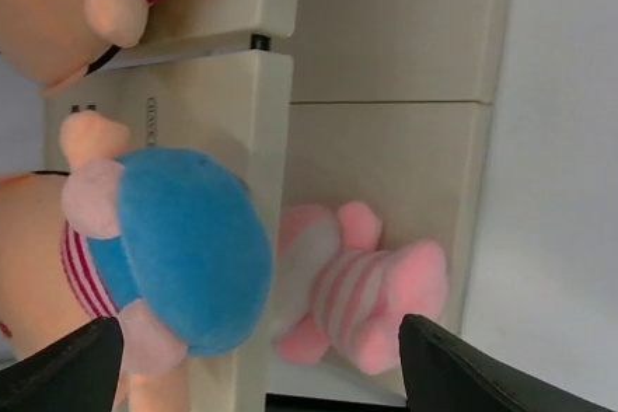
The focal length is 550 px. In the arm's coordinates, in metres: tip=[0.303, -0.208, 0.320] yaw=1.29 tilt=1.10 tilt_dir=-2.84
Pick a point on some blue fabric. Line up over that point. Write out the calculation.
Blue fabric: pixel (196, 245)
Going straight down, the gripper lands at: (603, 275)
Error right in the image ≈ -0.051 m
Error up in the image ≈ 0.022 m
Image right, in the arm's axes = (cos(yaw), sin(yaw)) = (cos(1.29), sin(1.29)) = (0.277, 0.961)
Image up, in the arm's axes = (-sin(yaw), cos(yaw)) = (-0.961, 0.277)
Move = error right · image right + error up · image up = -0.051 · (0.277, 0.961) + 0.022 · (-0.961, 0.277) = (-0.035, -0.043) m
Goal = tip + move = (0.303, -0.208) + (-0.035, -0.043) = (0.268, -0.251) m
Distance to move = √((-0.035)² + (-0.043)²) = 0.055 m
Lined up before the move (within 0.02 m)? 0.055 ≥ 0.02, so no
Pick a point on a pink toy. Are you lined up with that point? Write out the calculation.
Pink toy: pixel (346, 292)
Going straight down, the gripper lands at: (603, 275)
Error right in the image ≈ -0.137 m
Error up in the image ≈ -0.013 m
Image right, in the arm's axes = (cos(yaw), sin(yaw)) = (cos(1.29), sin(1.29)) = (0.277, 0.961)
Image up, in the arm's axes = (-sin(yaw), cos(yaw)) = (-0.961, 0.277)
Move = error right · image right + error up · image up = -0.137 · (0.277, 0.961) + (-0.013) · (-0.961, 0.277) = (-0.025, -0.135) m
Goal = tip + move = (0.303, -0.208) + (-0.025, -0.135) = (0.278, -0.343) m
Distance to move = √((-0.025)² + (-0.135)²) = 0.137 m
Lined up (within 0.02 m)? 0.137 ≥ 0.02, so no
